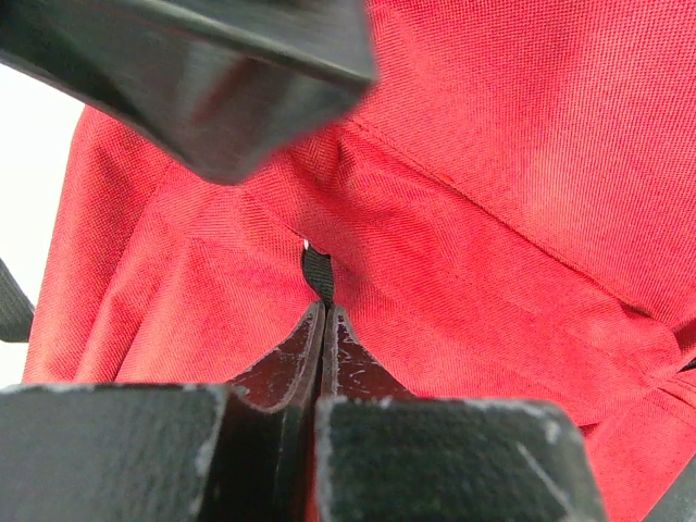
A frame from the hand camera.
(1) does the camera sit more than 40 cm from pixel (409, 210)
True or false?
Solution: False.
(2) For my depth test, please say which of pixel (556, 54) and pixel (544, 311) is the farther object.
Solution: Pixel (544, 311).
(3) Depth reading at pixel (530, 325)? Report lengths in cm.
Solution: 21 cm.
(4) Estimate depth: pixel (608, 247). Report lengths in cm.
Solution: 20 cm.
(5) Give the depth of pixel (495, 384) relative to the camera. Report lengths in cm.
Solution: 21 cm.
